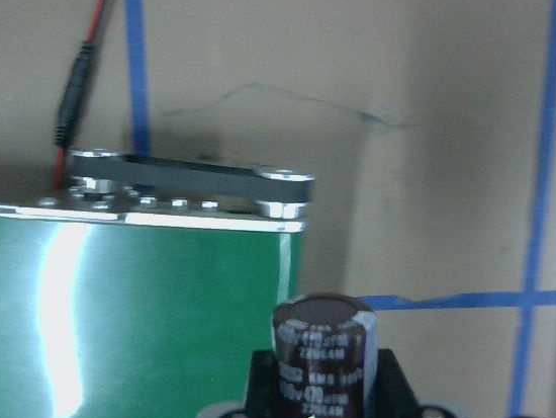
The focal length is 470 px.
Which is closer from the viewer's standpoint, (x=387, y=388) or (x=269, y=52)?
(x=387, y=388)

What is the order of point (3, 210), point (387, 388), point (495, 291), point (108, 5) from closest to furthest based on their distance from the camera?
point (387, 388), point (3, 210), point (108, 5), point (495, 291)

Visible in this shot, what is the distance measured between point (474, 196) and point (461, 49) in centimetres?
8.4

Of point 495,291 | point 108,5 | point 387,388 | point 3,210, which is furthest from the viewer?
point 495,291

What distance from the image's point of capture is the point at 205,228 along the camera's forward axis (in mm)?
206

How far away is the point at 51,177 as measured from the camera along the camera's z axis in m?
0.27

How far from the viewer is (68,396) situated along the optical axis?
0.23 metres

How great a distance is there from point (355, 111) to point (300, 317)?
0.527ft

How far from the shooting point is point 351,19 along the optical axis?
9.89 inches

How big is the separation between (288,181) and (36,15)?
170mm

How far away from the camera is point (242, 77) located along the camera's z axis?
25.8 cm

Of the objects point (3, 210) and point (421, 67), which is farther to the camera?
point (421, 67)

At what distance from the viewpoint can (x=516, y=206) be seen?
0.895 ft

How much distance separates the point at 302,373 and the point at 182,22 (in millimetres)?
203

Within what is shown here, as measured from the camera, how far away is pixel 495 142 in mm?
265

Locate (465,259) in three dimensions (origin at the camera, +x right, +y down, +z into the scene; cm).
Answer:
(11.3, 3.1, 28.0)

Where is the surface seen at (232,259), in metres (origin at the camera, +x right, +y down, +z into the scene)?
(-0.020, 0.023, 0.209)

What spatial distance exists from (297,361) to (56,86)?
0.22 m

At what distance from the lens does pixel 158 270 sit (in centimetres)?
21.2

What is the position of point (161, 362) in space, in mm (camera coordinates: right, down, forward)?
(-55, 72, 222)

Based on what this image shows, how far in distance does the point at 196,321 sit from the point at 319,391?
0.11 meters

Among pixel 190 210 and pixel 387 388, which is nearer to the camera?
pixel 387 388

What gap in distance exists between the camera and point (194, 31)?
9.98 inches
